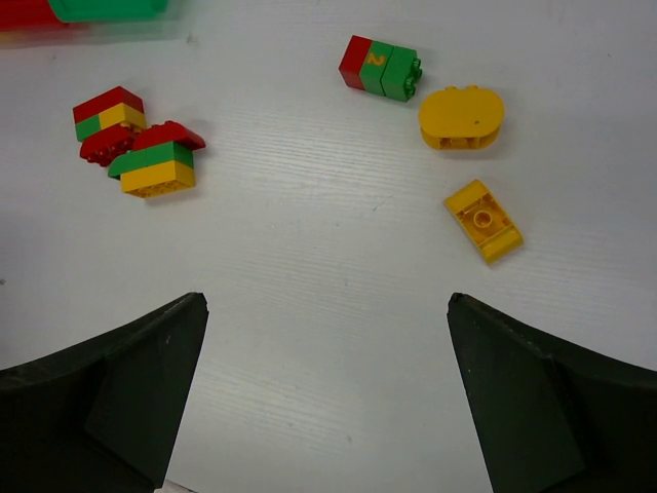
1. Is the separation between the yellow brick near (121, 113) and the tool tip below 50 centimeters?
Yes
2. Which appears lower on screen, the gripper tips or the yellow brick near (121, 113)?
The gripper tips
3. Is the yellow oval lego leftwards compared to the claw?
No
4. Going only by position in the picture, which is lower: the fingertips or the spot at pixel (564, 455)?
The spot at pixel (564, 455)
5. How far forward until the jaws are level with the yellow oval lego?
19.3 centimeters
